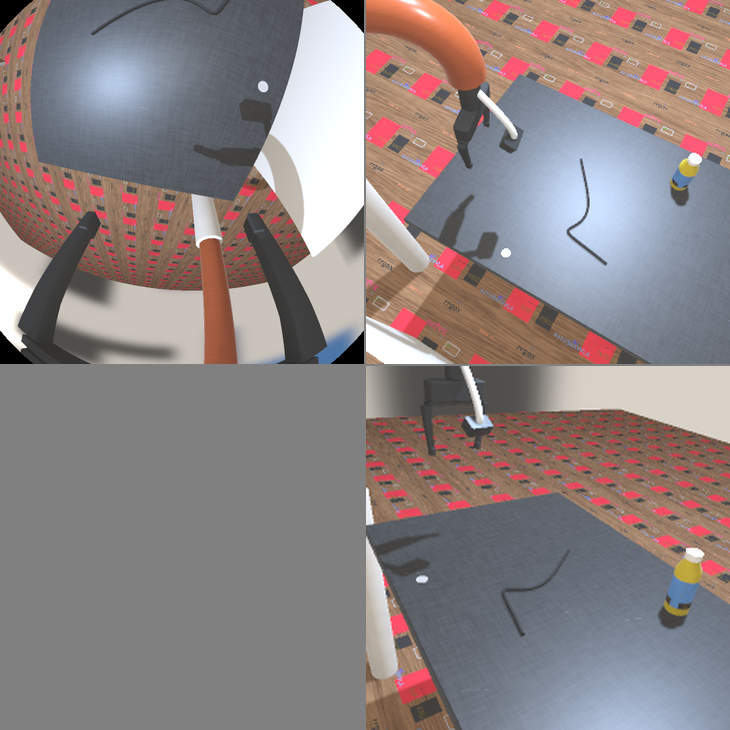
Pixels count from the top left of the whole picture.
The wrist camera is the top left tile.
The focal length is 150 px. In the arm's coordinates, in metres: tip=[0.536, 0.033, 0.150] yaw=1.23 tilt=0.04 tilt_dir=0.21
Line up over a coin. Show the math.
Coin: pixel (262, 87)
Where the gripper would land: (175, 132)
Gap right in the image: about 0.162 m
Gap up in the image: about 0.100 m
Image right, in the arm's axes = (cos(yaw), sin(yaw)) = (cos(1.23), sin(1.23)) = (0.334, 0.942)
Image up, in the arm's axes = (-sin(yaw), cos(yaw)) = (-0.942, 0.334)
Move = gap right * image right + gap up * image up = 0.162 * (0.334, 0.942) + 0.100 * (-0.942, 0.334) = (-0.040, 0.186) m
Goal = tip + move = (0.536, 0.033) + (-0.040, 0.186) = (0.496, 0.219) m
Distance to move = sqrt((-0.040)^2 + 0.186^2) = 0.190 m
Lined up before the move (within 0.02 m)? 0.190 >= 0.02, so no
